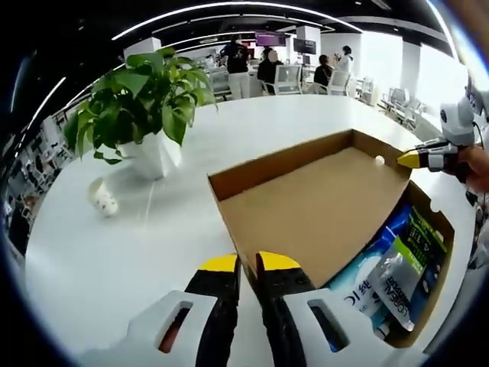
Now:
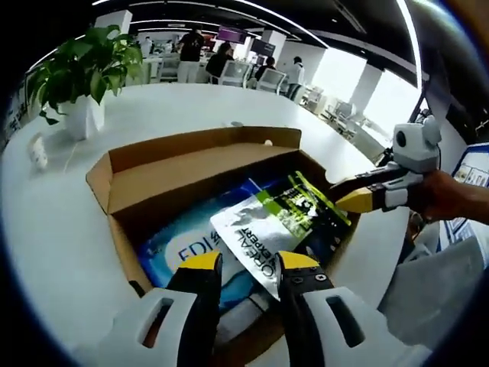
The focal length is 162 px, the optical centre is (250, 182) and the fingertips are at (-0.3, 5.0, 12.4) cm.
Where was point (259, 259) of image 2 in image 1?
[397, 300]
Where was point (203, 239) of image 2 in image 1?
[353, 292]
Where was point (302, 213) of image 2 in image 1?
[420, 250]
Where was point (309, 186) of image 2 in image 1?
[422, 221]
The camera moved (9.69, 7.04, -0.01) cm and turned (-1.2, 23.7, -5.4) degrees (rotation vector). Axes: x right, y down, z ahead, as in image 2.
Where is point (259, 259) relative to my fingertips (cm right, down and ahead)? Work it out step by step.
In image 1: (397, 300)
Lens distortion: too large to triangulate
Depth by eye ≈ 14.2 cm
Right of the camera ≈ 0.9 cm
Down from the camera ≈ 7.3 cm
From the fingertips = (right, down, depth) − fingertips = (0.9, 7.3, 14.2) − (-0.3, 5.0, 12.4) = (1.2, 2.3, 1.8) cm
Between the fingers? no
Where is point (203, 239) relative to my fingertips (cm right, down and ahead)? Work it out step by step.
In image 1: (353, 292)
Lens distortion: too large to triangulate
Depth by eye ≈ 16.2 cm
Right of the camera ≈ -5.0 cm
Down from the camera ≈ 6.2 cm
From the fingertips = (right, down, depth) − fingertips = (-5.0, 6.2, 16.2) − (-0.3, 5.0, 12.4) = (-4.7, 1.2, 3.8) cm
Between the fingers? no
